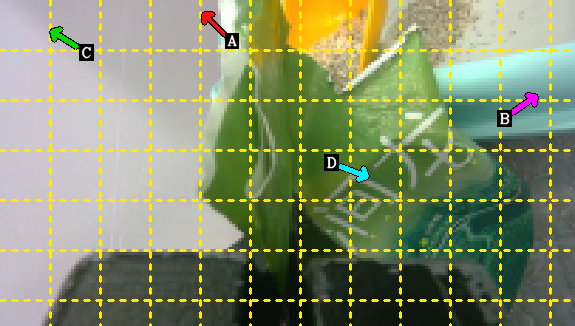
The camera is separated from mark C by 459 mm.
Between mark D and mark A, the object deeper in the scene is mark A.
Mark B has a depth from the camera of 167 mm.
